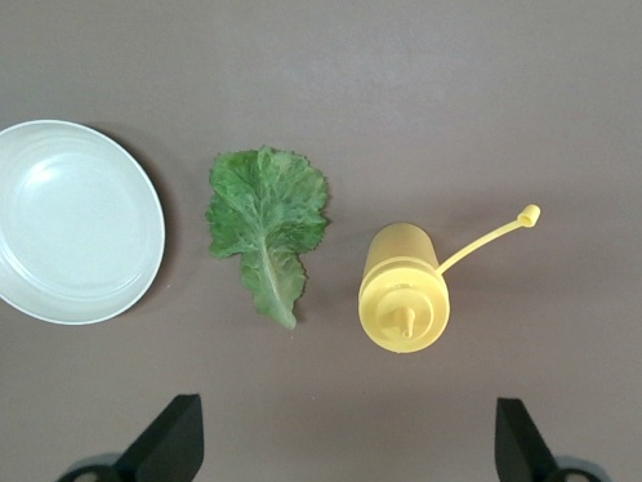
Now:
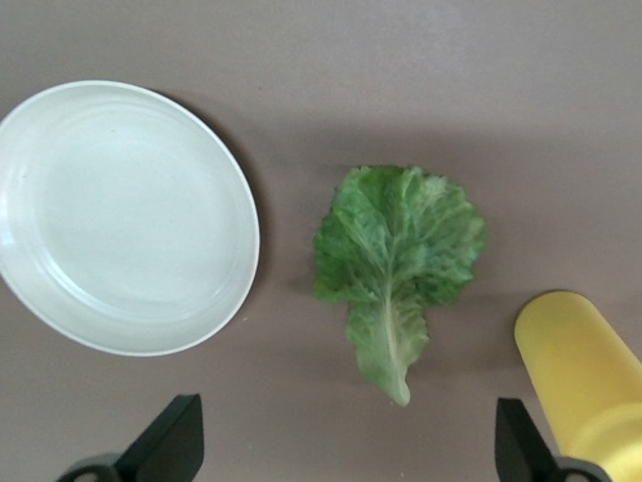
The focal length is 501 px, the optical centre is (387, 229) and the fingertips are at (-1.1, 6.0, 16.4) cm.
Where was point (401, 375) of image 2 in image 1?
[286, 306]
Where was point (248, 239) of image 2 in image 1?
[156, 222]
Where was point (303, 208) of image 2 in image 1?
[197, 193]
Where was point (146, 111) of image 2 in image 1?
[72, 139]
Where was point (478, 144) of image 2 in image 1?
[311, 125]
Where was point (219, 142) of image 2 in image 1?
[126, 153]
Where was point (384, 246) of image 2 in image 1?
[253, 208]
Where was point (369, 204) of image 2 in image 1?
[238, 179]
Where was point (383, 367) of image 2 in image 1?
[271, 301]
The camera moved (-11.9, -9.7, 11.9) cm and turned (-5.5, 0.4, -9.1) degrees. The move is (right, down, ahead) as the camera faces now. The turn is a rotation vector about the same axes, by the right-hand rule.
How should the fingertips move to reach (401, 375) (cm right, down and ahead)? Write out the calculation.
Match in image 1: (286, 306)
Lens distortion: small
Without the rotation = (286, 306) rotated by (5.5, -0.4, 9.1) degrees = (276, 241)
Disparity in y = 241 - 375 = -134 px
Pixels from centre = 241 - 229 = 12 px
Depth = (focal length * move down - pixels from centre * move ahead) / disparity = (501 * (-9.7) - 12 * 11.9) / (-134) = (-4859.7 - 142.8) / (-134) = -5002.5 / (-134) = 37.3 cm
Right of the camera = (x - centre x) * depth / focal length = (401 - 387) * 37.3 / 501 = 1.0 cm
Down from the camera = (y - centre y) * depth / focal length = (375 - 229) * 37.3 / 501 = 10.9 cm
Offset = (right, down, depth) - fingertips = (1.0, 10.9, 37.3) - (-1.1, 6.0, 16.4) = (2.1, 4.9, 20.9) cm
Would the fingertips close on that exact spot? no
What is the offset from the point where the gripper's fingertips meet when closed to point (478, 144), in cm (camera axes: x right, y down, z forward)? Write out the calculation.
Match in image 1: (311, 125)
Lens distortion: small
Without the rotation = (311, 125) rotated by (5.5, -0.4, 9.1) degrees = (327, 62)
Disparity in x = 327 - 478 = -151 px
Pixels from centre = 327 - 387 = -60 px
Depth = (focal length * move right - pixels from centre * move ahead) / disparity = (501 * (-11.9) - (-60) * 11.9) / (-151) = (-5961.9 - (-714)) / (-151) = -5247.9 / (-151) = 34.8 cm
Right of the camera = (x - centre x) * depth / focal length = (478 - 387) * 34.8 / 501 = 6.3 cm
Down from the camera = (y - centre y) * depth / focal length = (144 - 229) * 34.8 / 501 = -5.9 cm
Offset = (right, down, depth) - fingertips = (6.3, -5.9, 34.8) - (-1.1, 6.0, 16.4) = (7.4, -11.9, 18.4) cm
Would the fingertips close on that exact spot? no
